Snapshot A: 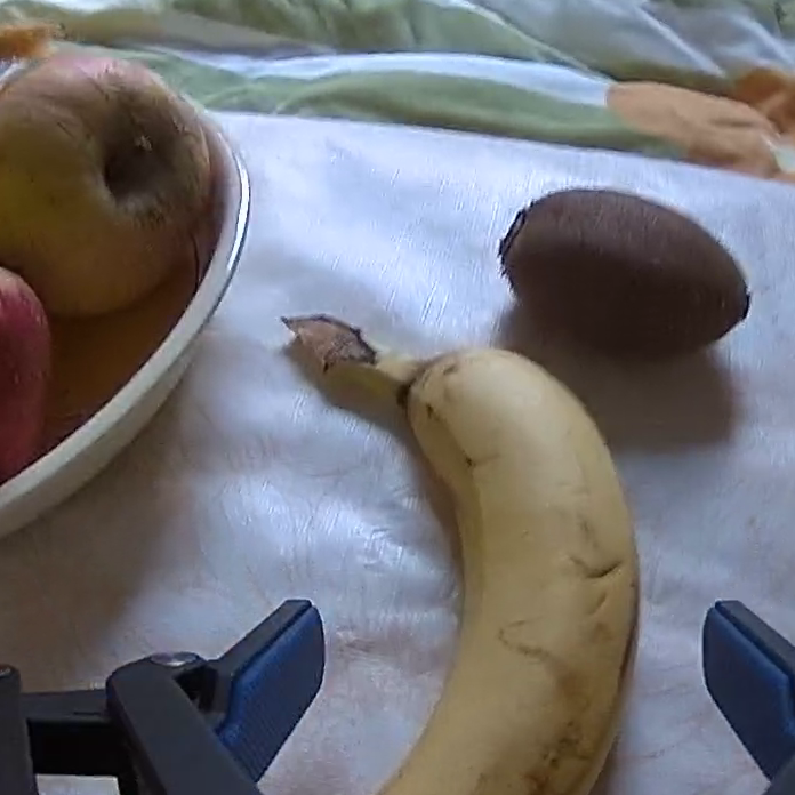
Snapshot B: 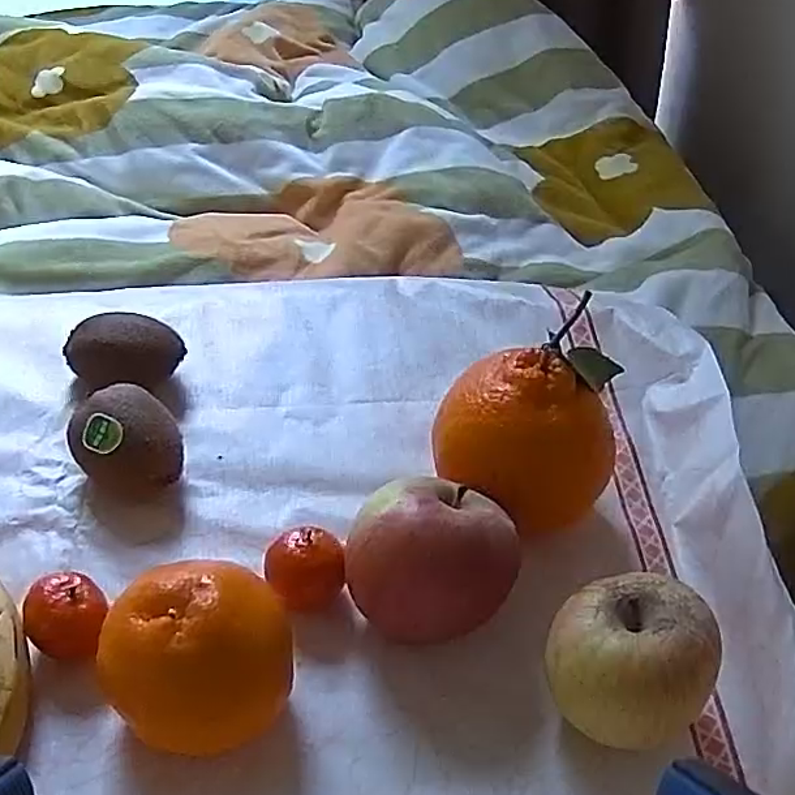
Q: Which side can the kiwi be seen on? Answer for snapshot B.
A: left
